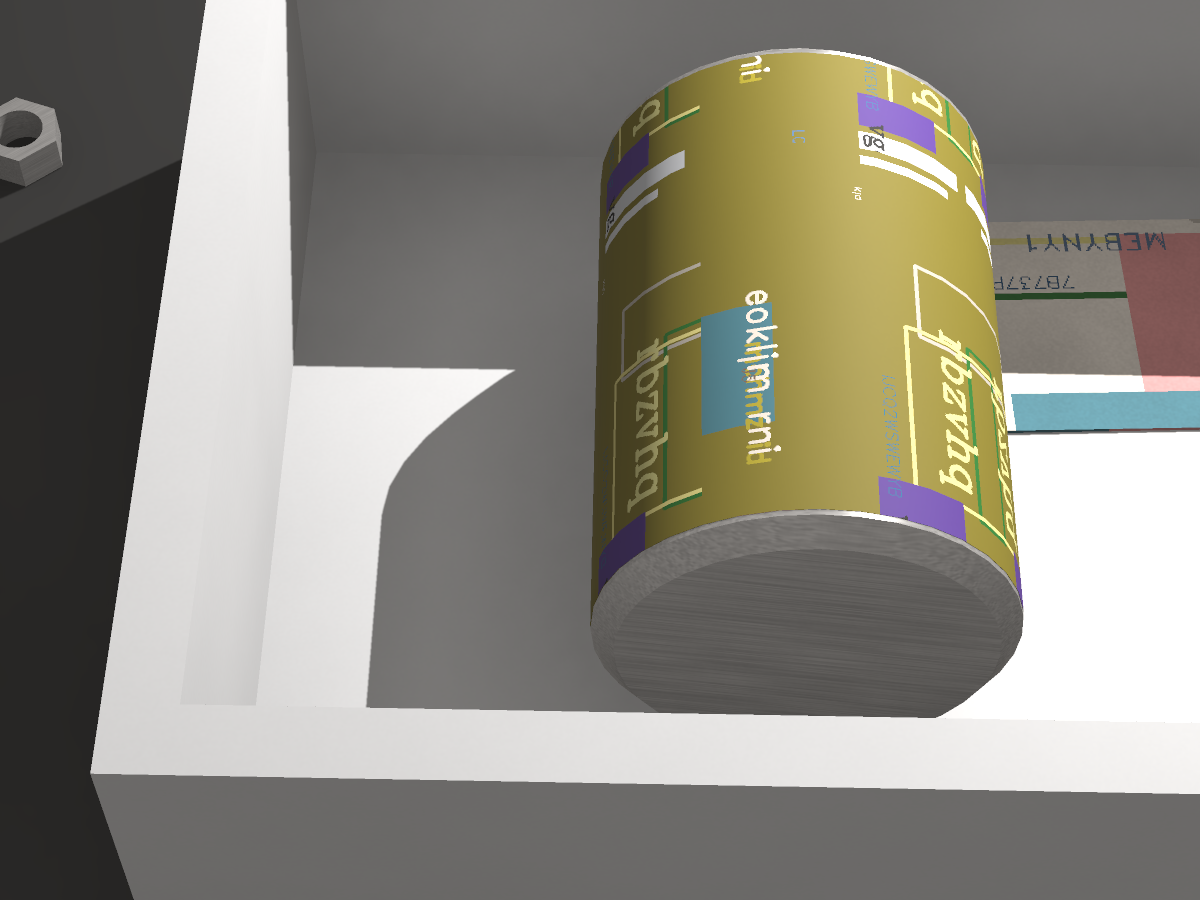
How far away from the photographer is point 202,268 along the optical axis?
1.416ft

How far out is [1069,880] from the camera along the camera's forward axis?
400 mm

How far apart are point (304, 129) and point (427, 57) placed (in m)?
0.03

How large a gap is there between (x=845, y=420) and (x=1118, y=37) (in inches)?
5.57

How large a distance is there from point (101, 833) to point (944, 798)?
0.529 feet

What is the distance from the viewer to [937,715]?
17.56 inches

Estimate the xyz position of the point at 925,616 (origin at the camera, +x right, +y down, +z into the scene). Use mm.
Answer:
(54, 28, 418)

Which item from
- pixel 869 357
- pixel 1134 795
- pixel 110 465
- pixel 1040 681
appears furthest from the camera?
pixel 110 465

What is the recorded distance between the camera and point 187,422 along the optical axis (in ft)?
1.35

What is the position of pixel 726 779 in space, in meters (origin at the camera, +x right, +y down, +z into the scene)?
(0.019, 0.049, 0.376)

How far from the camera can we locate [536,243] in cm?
52.8

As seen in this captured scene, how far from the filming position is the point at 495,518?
489mm

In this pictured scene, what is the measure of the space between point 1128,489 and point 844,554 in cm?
11.1

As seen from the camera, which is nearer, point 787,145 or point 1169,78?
point 787,145

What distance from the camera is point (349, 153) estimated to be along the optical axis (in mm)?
542

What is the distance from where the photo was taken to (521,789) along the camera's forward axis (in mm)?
378
